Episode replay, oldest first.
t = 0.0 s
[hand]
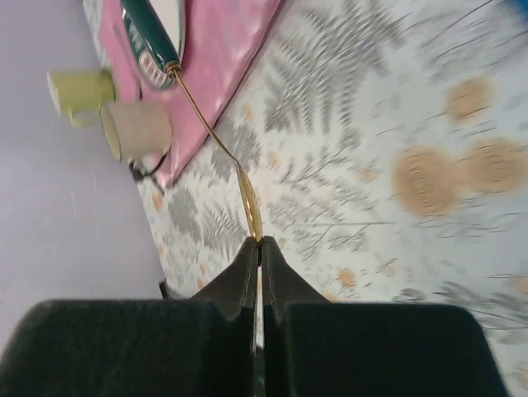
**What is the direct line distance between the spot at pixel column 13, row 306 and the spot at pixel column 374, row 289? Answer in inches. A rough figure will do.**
31 inches.

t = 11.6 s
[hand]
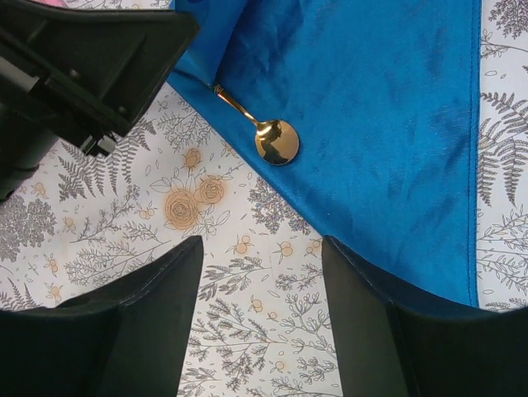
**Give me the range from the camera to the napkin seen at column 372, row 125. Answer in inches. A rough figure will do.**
11 inches.

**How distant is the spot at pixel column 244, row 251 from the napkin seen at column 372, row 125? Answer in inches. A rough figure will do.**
7 inches.

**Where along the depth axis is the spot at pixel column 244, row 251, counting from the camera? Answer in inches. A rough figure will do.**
13 inches.

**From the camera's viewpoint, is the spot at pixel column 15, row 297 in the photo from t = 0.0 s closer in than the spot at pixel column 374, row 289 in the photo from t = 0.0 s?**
No.

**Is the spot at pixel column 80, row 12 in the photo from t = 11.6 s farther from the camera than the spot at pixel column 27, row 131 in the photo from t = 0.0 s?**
No.

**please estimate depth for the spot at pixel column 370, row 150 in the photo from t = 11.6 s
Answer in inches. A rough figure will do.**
11 inches.

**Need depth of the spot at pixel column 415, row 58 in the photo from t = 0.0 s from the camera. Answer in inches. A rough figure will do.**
7 inches.

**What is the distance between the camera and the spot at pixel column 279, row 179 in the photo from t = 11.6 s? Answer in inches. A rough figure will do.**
12 inches.

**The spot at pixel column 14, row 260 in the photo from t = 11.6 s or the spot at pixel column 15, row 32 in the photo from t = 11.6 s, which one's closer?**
The spot at pixel column 15, row 32 in the photo from t = 11.6 s.

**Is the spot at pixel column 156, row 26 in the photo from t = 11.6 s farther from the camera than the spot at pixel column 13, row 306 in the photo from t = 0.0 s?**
No.

